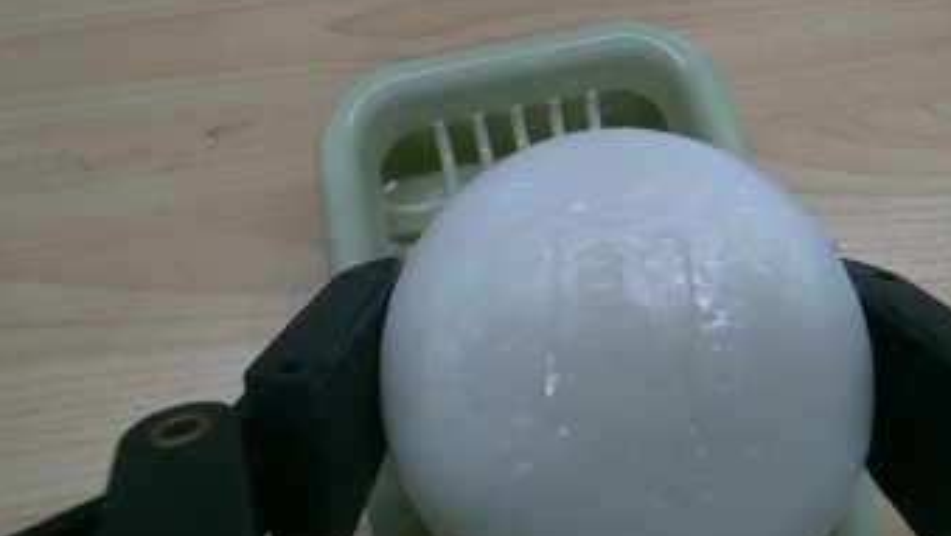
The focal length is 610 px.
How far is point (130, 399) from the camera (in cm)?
13.7
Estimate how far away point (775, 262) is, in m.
0.074
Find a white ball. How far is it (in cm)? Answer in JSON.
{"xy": [629, 394], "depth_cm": 6.8}
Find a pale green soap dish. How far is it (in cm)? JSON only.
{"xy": [450, 110], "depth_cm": 13.3}
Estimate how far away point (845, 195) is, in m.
0.156
